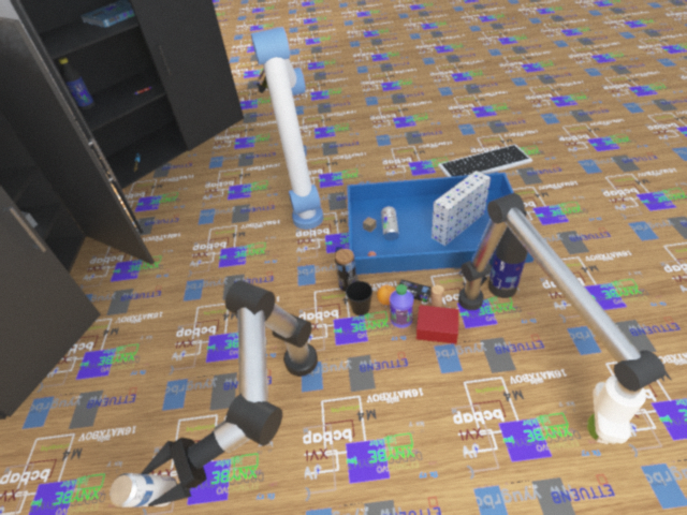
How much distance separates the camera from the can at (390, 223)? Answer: 5.3 ft
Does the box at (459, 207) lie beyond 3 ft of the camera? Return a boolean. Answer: true
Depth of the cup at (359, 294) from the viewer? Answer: 4.7 ft
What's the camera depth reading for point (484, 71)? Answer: 8.1 ft
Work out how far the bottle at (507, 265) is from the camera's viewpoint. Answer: 4.3 ft
